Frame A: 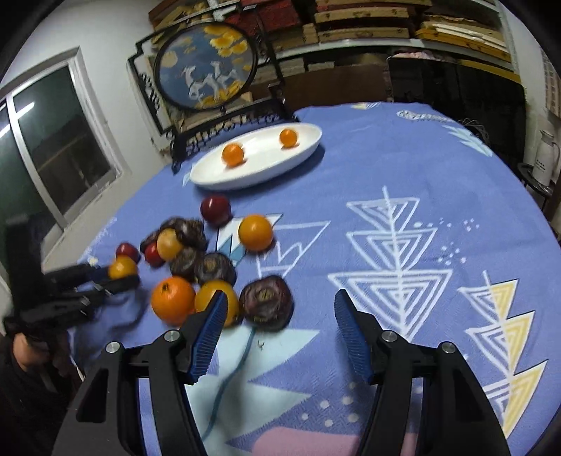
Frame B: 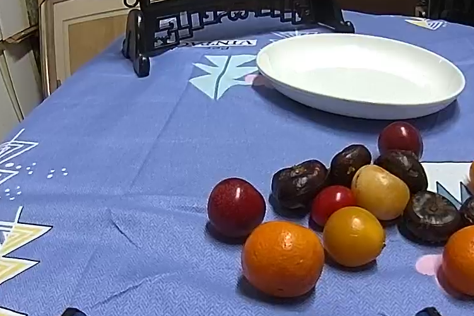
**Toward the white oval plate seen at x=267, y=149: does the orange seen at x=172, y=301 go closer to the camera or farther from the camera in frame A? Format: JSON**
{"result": "farther"}

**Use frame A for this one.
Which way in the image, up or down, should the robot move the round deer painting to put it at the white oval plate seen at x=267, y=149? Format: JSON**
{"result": "down"}

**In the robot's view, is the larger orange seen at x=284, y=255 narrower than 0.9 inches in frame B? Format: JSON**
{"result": false}

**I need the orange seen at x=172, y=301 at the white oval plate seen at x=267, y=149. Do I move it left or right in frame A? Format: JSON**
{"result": "right"}

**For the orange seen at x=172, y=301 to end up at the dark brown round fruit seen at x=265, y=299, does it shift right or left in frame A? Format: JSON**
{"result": "right"}

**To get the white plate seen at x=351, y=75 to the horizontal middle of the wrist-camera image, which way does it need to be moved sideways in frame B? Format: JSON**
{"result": "left"}

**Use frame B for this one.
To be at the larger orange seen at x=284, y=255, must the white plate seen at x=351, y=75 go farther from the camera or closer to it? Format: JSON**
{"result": "closer"}

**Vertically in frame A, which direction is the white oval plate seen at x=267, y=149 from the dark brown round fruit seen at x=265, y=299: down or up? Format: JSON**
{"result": "up"}

